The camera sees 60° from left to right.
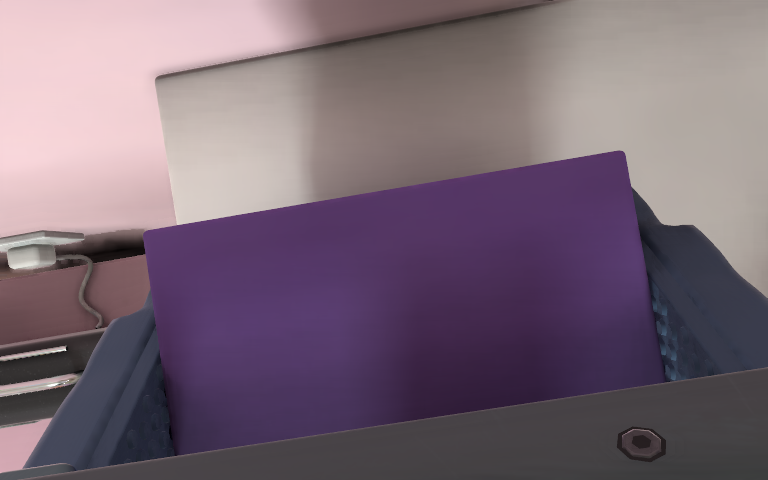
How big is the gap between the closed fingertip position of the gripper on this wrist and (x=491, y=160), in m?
0.120

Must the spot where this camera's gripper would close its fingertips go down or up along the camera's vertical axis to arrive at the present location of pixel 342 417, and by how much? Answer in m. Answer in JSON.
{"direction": "down", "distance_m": 0.030}

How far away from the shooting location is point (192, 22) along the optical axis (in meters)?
0.236

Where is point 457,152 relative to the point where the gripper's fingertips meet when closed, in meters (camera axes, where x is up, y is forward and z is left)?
(0.038, 0.109, -0.027)

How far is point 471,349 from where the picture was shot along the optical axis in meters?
0.117

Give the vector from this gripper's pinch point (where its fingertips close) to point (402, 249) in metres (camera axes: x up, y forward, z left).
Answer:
(0.000, -0.045, 0.000)

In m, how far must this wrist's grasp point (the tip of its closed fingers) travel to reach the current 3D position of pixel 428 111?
0.124

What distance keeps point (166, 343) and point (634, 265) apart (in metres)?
0.085

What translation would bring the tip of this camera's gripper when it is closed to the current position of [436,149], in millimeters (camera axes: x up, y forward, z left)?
(39, 109, -18)

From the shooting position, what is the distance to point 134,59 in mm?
261

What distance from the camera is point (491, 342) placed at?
11.7 cm

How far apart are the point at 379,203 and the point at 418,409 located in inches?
1.46

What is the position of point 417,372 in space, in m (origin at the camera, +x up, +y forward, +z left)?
(-0.023, 0.118, -0.006)

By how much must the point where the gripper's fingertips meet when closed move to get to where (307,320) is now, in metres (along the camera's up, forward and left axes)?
(-0.013, -0.045, 0.017)

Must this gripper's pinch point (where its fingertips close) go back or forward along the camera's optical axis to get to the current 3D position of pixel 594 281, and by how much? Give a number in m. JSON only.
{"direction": "back", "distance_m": 0.048}

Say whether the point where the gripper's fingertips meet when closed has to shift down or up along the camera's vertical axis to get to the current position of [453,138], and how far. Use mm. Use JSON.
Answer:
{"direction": "up", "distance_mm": 43}

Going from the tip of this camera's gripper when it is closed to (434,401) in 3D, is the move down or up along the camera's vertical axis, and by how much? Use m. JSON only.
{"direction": "down", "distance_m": 0.027}

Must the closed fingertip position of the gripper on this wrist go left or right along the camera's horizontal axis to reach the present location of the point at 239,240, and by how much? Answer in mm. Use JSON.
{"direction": "left", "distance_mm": 30}

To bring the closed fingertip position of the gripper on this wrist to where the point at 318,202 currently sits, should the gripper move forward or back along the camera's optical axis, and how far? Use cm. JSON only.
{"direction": "back", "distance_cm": 4.4}

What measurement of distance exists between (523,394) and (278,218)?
2.11 inches
